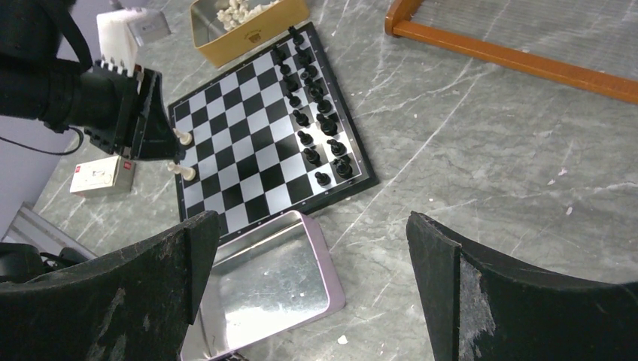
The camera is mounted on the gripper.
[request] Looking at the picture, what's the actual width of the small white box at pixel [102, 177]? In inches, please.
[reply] ~2.4 inches
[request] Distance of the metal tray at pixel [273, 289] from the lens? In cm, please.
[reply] ~39.7 centimeters
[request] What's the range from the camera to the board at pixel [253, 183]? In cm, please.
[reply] ~43.9 centimeters
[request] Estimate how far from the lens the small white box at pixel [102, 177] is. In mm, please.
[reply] ~537 millimeters
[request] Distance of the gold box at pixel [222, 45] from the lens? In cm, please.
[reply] ~52.2 centimeters
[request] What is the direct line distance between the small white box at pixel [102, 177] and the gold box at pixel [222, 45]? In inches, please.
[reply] ~11.6 inches
